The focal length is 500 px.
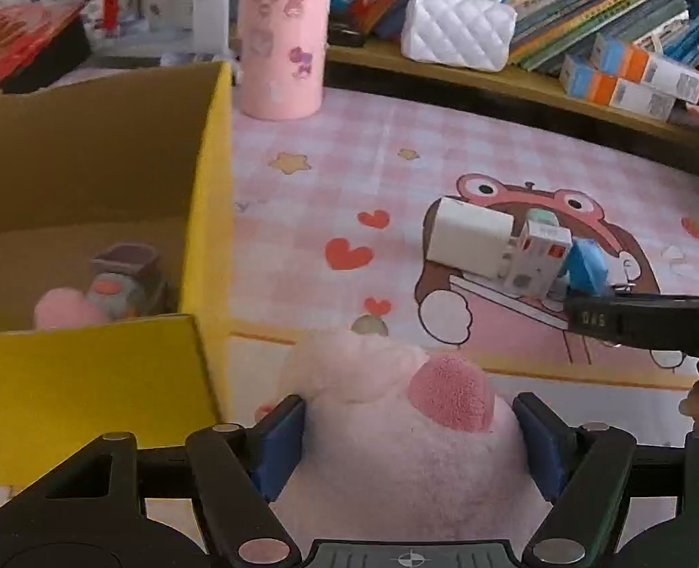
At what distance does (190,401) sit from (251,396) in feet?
0.30

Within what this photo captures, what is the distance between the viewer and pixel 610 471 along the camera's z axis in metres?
0.07

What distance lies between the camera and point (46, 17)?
1.731 feet

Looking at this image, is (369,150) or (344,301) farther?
(369,150)

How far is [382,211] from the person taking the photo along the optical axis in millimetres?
386

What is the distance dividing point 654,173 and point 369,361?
0.53 metres

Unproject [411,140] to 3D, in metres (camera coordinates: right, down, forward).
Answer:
(0.059, -0.140, 0.475)

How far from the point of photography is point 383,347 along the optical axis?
13.1 cm

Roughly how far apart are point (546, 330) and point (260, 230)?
20.9 cm

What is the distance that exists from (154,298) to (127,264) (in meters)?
0.03

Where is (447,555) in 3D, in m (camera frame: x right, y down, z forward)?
(0.012, 0.036, 0.058)

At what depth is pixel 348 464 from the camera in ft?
0.39

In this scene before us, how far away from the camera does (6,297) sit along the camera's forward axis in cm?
29.1

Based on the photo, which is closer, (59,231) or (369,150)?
(59,231)

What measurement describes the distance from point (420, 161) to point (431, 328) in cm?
20.2

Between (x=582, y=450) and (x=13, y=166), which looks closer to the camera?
(x=582, y=450)

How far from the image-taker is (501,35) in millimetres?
507

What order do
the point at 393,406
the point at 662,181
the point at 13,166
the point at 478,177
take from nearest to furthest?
the point at 393,406 → the point at 13,166 → the point at 478,177 → the point at 662,181

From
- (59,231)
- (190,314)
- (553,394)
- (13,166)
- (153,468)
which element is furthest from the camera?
(59,231)

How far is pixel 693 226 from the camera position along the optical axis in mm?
427

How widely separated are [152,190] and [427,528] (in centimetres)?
30.5

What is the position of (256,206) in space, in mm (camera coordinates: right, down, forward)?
(-72, -59, 379)

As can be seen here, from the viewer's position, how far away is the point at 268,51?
431mm
